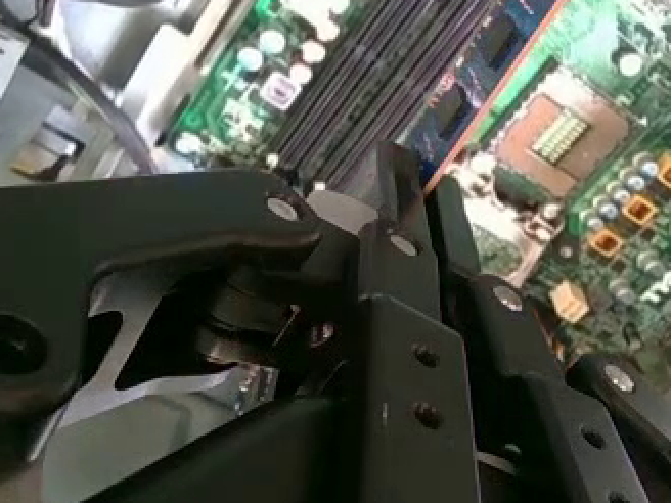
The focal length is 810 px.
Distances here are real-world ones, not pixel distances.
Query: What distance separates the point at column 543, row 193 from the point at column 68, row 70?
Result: about 17.5 centimetres
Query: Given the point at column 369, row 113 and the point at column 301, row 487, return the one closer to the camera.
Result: the point at column 301, row 487
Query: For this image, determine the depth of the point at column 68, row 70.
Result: about 24.3 centimetres
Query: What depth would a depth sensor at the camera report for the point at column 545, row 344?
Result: about 11.6 centimetres
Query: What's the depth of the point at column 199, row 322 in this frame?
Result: about 10.9 centimetres
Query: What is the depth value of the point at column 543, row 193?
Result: about 30.8 centimetres
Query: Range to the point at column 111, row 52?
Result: about 29.2 centimetres
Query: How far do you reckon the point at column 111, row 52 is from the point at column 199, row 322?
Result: about 21.0 centimetres
